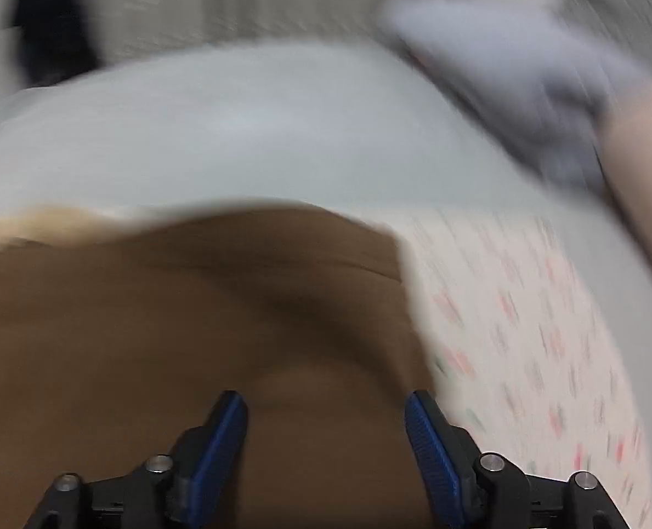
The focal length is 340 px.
how about pixel column 296, row 311, is it farther than 3in from the camera
(Y/N)
Y
Guess how far pixel column 101, row 201 is from the lens. Use inches. Tell me briefly.
That's 11.8in.
the depth at pixel column 282, row 413? Use inches. Tell me briefly.
About 4.8in from the camera.
Pixel column 535, row 201 is it farther from camera than pixel column 607, row 360? (Y/N)
Y
Need depth of pixel column 290, row 167 from the camera. Use inches. Tell me briefly.
That's 13.7in.
Estimate the distance between the camera and pixel column 551, row 203. Use inches. Tell me briefly.
It's 14.2in away.
